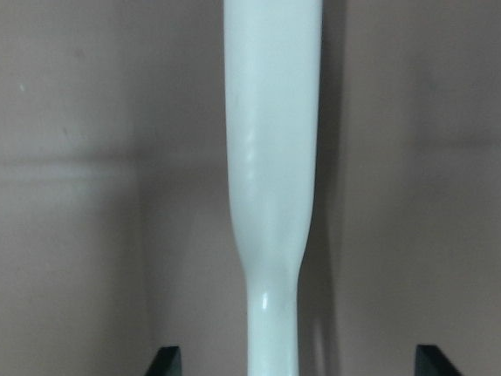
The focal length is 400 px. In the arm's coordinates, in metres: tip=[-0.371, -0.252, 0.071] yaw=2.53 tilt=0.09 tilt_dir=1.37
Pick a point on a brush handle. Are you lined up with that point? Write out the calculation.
Brush handle: pixel (272, 37)
Going straight down, the gripper lands at: (294, 319)
Error right in the image ≈ -0.008 m
Error up in the image ≈ 0.124 m
Image right, in the arm's axes = (cos(yaw), sin(yaw)) = (cos(2.53), sin(2.53)) = (-0.819, 0.574)
Image up, in the arm's axes = (-sin(yaw), cos(yaw)) = (-0.574, -0.819)
Move = error right * image right + error up * image up = -0.008 * (-0.819, 0.574) + 0.124 * (-0.574, -0.819) = (-0.065, -0.106) m
New position = tip + move = (-0.371, -0.252) + (-0.065, -0.106) = (-0.436, -0.358) m
Length of the move = sqrt((-0.065)^2 + (-0.106)^2) = 0.124 m
Lined up (within 0.02 m)? 0.124 >= 0.02, so no
